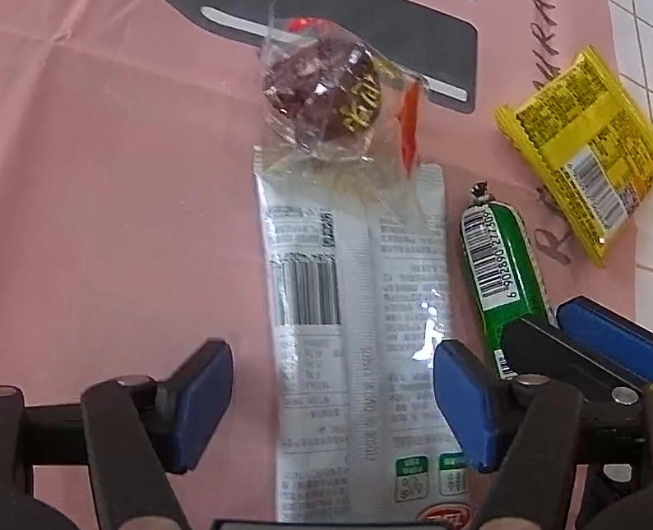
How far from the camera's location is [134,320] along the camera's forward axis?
161 millimetres

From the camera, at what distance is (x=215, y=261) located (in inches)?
6.83

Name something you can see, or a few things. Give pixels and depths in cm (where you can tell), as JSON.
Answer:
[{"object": "clear-wrapped dark round sweet", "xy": [322, 87]}, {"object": "long white snack packet", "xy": [359, 301], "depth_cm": 17.5}, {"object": "pink mat", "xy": [43, 153], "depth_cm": 16.2}]

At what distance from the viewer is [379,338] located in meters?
0.17

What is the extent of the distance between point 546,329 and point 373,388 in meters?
0.05

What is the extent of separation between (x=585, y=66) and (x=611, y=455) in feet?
0.66

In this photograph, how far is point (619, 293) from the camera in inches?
8.81

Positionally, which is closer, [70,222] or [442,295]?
[70,222]

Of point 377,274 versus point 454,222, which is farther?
point 454,222

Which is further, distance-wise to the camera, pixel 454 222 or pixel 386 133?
pixel 454 222

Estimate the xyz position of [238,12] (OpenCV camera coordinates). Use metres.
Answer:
(-0.030, -0.086, 0.196)

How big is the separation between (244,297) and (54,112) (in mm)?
79

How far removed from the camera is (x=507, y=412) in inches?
4.11

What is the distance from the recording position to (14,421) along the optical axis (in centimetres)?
8.4

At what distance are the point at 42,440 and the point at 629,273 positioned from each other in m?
0.22

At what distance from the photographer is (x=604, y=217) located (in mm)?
213

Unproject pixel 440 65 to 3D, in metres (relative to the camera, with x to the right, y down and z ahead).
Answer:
(0.043, -0.075, 0.220)

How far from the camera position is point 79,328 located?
0.15 m
